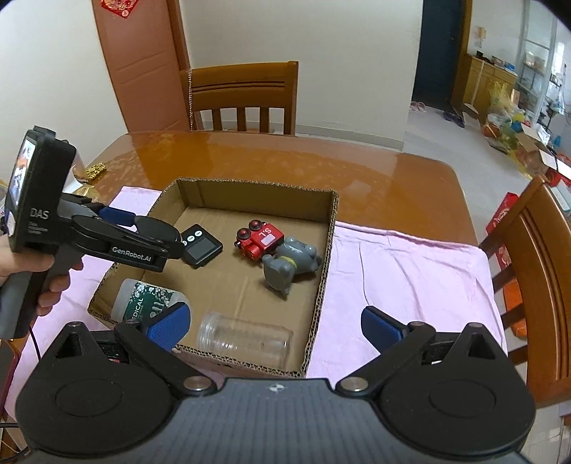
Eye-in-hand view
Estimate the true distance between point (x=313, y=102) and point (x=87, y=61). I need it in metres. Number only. 1.621
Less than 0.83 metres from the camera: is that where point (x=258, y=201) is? Yes
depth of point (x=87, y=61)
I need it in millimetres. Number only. 880
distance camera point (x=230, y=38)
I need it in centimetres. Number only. 153.4
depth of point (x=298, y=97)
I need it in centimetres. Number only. 184.2
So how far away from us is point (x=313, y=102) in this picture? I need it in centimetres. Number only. 184.8
